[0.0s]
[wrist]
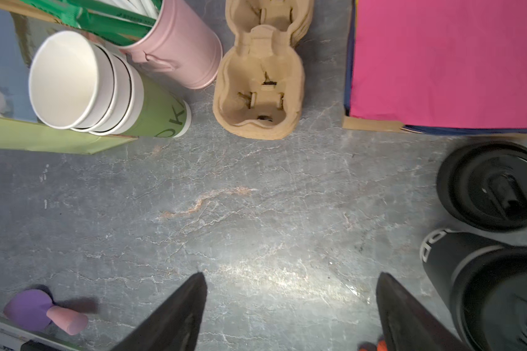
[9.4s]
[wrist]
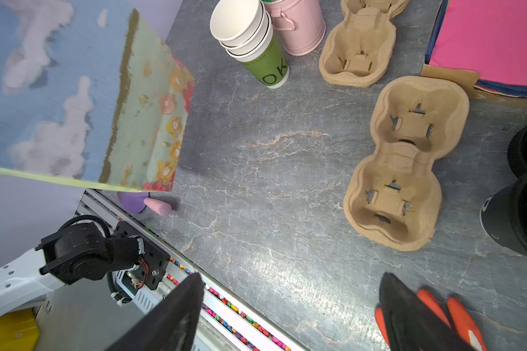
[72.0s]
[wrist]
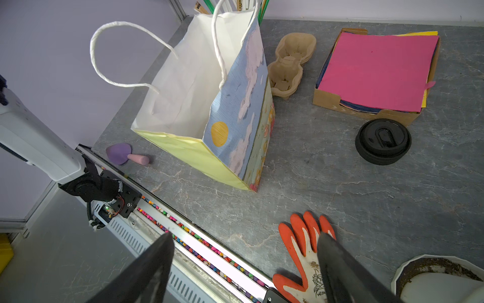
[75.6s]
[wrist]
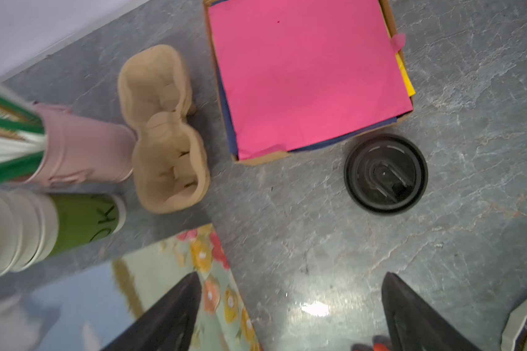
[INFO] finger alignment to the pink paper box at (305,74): Right: 0.8 in; up: 2.7 in
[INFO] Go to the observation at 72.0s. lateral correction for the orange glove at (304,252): Right: 4.6 in
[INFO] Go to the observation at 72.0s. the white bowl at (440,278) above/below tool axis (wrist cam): Down: 8.0 in
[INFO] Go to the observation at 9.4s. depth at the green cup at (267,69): 14.7 in
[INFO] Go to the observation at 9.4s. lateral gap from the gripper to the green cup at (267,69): Left: 1.4 in
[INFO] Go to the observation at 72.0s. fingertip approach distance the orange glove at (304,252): 5.7 in
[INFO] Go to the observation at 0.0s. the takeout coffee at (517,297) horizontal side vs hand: Right
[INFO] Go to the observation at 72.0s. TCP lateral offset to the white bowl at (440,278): Right: 12.1 in
